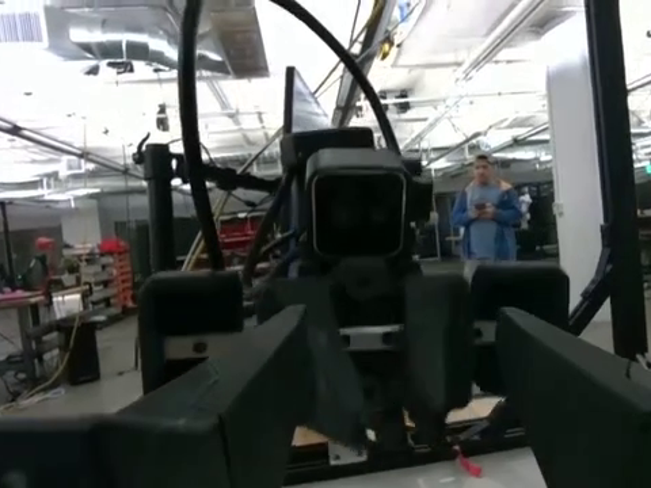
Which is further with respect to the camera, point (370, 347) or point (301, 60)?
point (301, 60)

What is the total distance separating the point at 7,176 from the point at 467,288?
19.297 feet

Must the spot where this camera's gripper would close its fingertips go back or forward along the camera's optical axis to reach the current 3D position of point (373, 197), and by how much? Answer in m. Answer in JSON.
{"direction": "forward", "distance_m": 0.090}

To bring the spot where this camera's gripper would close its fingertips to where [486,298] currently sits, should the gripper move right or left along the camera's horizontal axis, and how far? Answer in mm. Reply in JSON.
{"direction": "right", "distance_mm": 51}

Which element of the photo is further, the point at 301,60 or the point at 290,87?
the point at 301,60

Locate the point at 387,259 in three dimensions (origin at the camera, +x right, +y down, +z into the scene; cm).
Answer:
(3.0, 0.7, 20.9)

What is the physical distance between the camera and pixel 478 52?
406.1 centimetres

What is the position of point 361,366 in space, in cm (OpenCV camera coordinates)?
(1.6, 5.3, 19.0)

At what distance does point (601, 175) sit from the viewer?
576 millimetres

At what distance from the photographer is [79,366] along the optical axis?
12.510ft

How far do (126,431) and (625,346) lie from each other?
27.58 inches

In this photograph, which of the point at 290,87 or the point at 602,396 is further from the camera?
the point at 290,87

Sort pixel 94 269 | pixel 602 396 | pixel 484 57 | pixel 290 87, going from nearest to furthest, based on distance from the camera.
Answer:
pixel 602 396 → pixel 290 87 → pixel 484 57 → pixel 94 269

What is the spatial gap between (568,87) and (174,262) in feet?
12.573

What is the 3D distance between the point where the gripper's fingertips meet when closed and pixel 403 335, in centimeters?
7.6

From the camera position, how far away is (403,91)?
508.2 cm

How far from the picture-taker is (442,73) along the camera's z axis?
4637 mm

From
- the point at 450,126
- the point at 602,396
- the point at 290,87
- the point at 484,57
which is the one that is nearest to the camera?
the point at 602,396

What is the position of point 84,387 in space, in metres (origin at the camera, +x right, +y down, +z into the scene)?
(-1.985, 1.189, 3.799)

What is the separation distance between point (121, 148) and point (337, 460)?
17.712 ft

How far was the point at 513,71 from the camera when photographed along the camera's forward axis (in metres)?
4.499

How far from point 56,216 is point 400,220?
18.503ft

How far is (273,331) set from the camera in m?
0.090

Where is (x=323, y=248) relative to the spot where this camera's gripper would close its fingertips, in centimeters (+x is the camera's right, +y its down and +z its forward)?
(-2.0, -1.8, 9.7)

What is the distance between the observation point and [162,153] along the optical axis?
92.4 cm

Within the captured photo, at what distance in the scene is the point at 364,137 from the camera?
26.2 cm

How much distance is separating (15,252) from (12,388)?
1.385 metres
